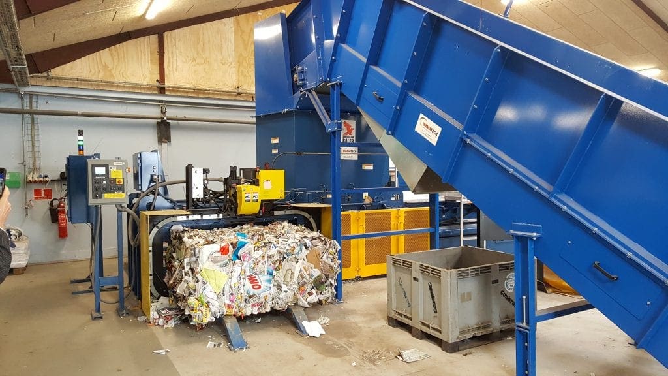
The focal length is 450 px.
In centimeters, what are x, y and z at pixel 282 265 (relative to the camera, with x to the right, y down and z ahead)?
(-49, 74, 426)

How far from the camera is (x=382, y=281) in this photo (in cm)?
605

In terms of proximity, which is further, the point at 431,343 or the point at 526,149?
the point at 431,343

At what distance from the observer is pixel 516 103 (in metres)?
2.82

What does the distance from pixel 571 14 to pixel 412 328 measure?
21.4 feet

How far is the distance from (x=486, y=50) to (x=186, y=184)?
332 centimetres

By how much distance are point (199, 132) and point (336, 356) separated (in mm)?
5999

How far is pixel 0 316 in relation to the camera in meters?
4.67

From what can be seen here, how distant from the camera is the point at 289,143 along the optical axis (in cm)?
594

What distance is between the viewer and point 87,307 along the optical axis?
16.4 ft

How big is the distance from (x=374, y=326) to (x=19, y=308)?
3.94 metres

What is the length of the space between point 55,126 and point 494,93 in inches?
281

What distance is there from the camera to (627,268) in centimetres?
232

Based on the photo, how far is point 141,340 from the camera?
4008 mm

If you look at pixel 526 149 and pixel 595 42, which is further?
pixel 595 42

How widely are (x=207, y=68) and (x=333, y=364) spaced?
6768 mm

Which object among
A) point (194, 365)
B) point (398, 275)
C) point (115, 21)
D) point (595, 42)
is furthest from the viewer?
point (595, 42)

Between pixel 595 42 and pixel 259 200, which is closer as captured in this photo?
pixel 259 200

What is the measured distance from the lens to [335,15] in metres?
4.64

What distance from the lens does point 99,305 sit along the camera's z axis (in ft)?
15.3

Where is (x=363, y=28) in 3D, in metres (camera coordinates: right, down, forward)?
(0.28, -1.50, 4.20)

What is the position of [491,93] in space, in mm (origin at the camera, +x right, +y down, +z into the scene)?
(1039, -626, 2949)

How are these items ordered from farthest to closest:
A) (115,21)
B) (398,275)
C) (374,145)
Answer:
1. (115,21)
2. (374,145)
3. (398,275)
